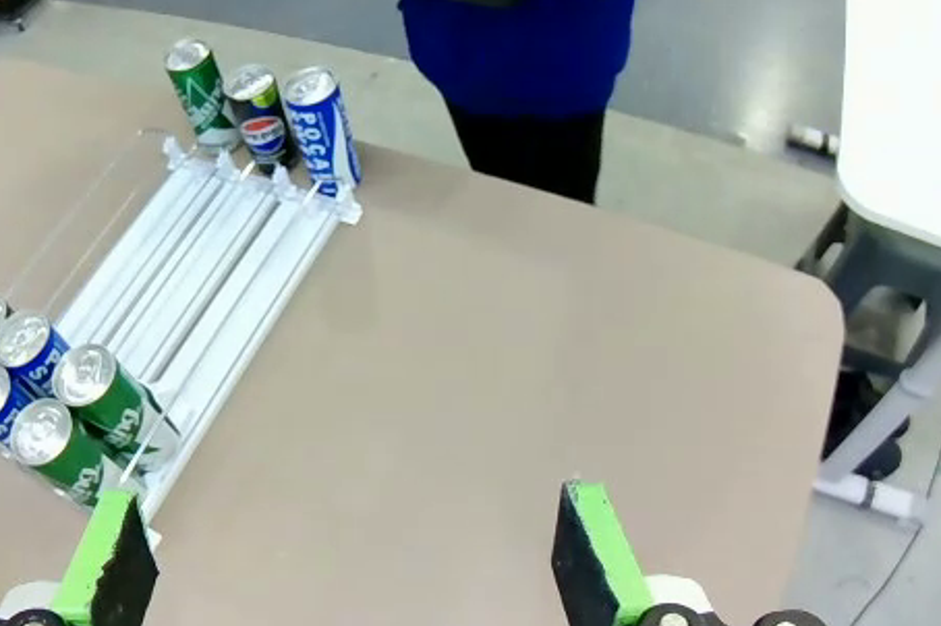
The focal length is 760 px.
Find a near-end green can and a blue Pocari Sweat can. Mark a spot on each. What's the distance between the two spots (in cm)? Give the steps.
Near-end green can: at (52, 444), depth ≈ 48.8 cm
Blue Pocari Sweat can: at (316, 106), depth ≈ 67.1 cm
Offset across the image ≈ 31.9 cm
Depth offset = 67.1 − 48.8 = 18.3 cm
Distance = √(offset across the image² + depth offset²) = √(31.9² + 18.3²) = 36.8 cm
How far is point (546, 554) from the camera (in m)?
0.531
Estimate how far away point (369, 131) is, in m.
2.082
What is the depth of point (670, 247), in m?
0.666
